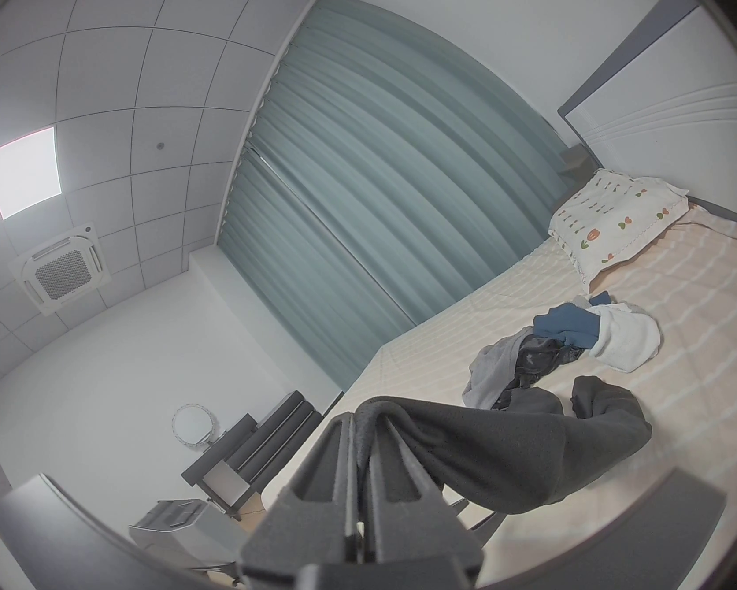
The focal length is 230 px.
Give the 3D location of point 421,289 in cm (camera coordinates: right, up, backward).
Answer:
(43.4, 4.2, -184.1)

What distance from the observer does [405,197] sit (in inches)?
62.19

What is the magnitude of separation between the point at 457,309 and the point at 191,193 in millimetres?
2795

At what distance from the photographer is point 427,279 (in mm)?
1782

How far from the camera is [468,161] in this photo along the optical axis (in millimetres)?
1290

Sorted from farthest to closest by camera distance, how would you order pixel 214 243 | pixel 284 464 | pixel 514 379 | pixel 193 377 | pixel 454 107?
pixel 214 243
pixel 193 377
pixel 284 464
pixel 454 107
pixel 514 379

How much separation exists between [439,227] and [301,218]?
4.176 feet

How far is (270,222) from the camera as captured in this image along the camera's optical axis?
7.519ft

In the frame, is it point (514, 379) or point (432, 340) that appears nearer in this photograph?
point (514, 379)

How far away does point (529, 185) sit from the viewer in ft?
3.902

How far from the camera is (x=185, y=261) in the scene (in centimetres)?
267.5

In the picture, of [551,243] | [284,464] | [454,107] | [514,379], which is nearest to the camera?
[514,379]

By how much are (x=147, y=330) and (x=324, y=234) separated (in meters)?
2.660

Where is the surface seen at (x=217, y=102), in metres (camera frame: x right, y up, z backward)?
(-1.282, 1.693, -1.362)

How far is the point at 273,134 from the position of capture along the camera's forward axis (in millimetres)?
1791

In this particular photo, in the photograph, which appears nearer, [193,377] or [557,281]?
[557,281]

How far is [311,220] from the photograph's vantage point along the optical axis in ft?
6.676

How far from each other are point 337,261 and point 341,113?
1.254 metres

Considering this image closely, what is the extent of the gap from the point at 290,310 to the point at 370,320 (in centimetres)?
114.2

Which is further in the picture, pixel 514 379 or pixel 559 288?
pixel 559 288

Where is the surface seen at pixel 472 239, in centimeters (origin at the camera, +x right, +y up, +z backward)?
(73.0, 38.1, -150.0)

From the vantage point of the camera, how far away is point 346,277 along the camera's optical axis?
2140 mm

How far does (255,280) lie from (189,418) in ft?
6.485
